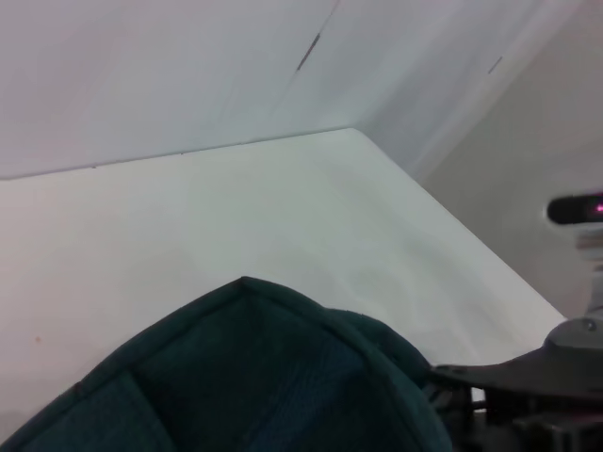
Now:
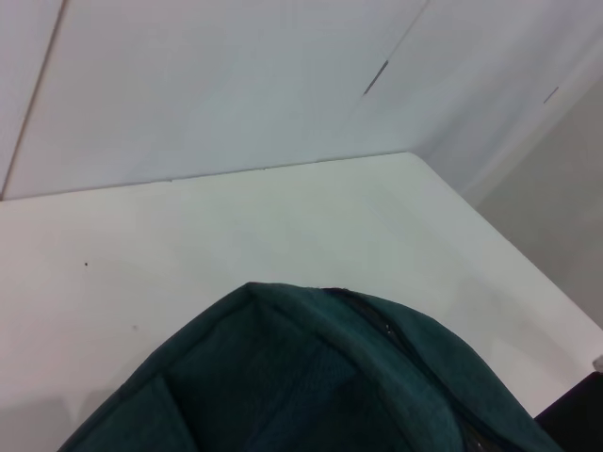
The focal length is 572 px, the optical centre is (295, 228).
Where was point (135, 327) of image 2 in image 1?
[37, 339]
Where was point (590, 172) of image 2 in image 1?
[535, 142]
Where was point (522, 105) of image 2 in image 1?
[466, 77]
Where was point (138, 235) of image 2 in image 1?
[43, 235]
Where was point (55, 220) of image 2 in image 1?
out of view
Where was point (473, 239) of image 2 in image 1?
[417, 217]
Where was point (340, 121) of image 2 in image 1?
[274, 100]
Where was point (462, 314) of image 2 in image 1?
[404, 296]
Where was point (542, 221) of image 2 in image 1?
[489, 192]
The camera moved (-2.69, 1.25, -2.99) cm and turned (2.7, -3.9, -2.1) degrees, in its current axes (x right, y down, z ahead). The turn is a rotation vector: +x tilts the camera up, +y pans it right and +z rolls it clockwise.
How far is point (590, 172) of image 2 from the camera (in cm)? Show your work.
In image 1: (535, 142)
Lens distortion: small
With the camera's turn undone = (535, 142) rotated by (-2.7, 3.9, 2.1) degrees = (583, 177)
Shift in x = 583 − 590 = -7 px, too small to triangulate
Depth by eye ≈ 134.9 cm
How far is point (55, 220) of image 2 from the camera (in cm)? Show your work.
In image 1: out of view, so can't triangulate
Depth by eye ≈ 42.0 cm
